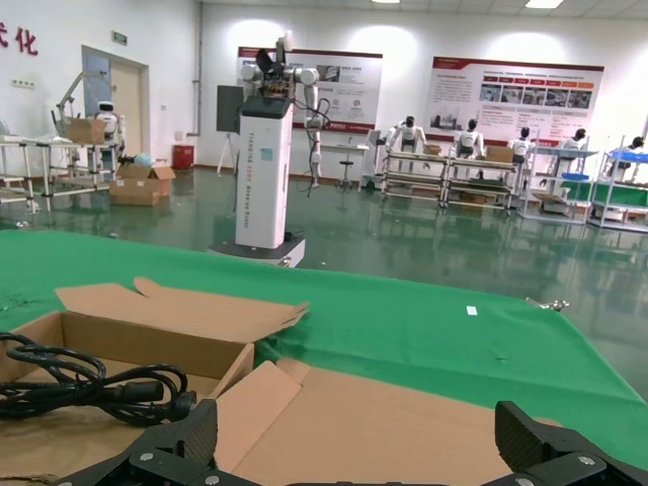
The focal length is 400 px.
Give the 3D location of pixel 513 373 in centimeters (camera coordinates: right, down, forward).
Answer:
(24.5, 16.7, 51.5)

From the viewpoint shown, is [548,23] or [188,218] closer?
[188,218]

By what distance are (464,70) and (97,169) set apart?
5.505 m

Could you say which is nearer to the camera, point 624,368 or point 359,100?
point 624,368

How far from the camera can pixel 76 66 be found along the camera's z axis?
516.9 centimetres

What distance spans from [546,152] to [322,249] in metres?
4.029

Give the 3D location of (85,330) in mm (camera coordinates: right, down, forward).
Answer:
(-294, 104, 481)

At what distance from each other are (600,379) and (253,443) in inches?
17.91

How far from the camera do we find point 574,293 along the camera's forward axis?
306.9cm

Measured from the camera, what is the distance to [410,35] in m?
6.172

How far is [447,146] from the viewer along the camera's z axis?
6348 millimetres

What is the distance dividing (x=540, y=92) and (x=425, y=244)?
12.415ft

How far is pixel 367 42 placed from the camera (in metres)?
6.286

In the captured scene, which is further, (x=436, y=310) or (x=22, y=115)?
(x=22, y=115)

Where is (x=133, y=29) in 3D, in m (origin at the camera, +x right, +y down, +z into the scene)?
(-2.851, -3.184, 5.795)

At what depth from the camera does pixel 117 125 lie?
5.179 metres

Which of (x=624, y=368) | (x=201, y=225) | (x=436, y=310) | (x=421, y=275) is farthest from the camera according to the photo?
(x=201, y=225)

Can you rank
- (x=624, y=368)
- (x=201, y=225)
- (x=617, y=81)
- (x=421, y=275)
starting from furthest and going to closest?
(x=617, y=81) → (x=201, y=225) → (x=421, y=275) → (x=624, y=368)

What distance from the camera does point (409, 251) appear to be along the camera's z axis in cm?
377.6

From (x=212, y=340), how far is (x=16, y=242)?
0.676m

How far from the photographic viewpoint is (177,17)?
6489 millimetres

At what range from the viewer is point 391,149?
6101 millimetres

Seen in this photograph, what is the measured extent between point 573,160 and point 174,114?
6.333 metres
